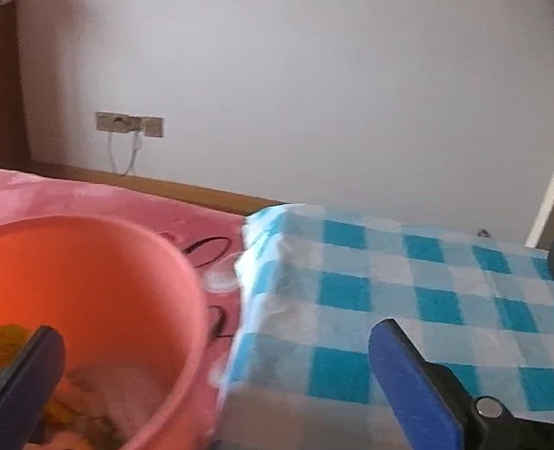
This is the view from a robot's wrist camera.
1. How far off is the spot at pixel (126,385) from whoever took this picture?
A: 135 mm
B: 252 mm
B
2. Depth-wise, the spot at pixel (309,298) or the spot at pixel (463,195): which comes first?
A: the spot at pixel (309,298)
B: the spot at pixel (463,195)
A
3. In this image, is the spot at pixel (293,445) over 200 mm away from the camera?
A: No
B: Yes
B
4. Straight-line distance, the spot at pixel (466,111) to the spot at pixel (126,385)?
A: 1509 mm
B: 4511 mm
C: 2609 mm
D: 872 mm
A
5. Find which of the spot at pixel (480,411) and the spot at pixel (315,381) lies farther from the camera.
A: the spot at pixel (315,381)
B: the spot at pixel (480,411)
A
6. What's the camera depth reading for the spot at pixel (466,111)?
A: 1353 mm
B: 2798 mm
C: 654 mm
A
